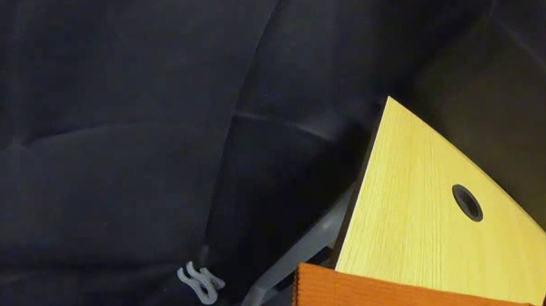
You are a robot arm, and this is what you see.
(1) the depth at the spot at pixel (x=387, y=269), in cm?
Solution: About 15.3 cm.
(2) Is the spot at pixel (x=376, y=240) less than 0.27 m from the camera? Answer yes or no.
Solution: Yes.
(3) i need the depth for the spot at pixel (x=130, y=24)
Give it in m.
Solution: Approximately 0.234 m.
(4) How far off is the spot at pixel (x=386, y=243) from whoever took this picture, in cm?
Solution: I'd say 16.8 cm.
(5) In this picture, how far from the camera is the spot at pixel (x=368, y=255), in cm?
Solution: About 15.5 cm from the camera.
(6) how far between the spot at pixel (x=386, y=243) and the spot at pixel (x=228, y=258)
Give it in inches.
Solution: Straight line: 21.2 in.
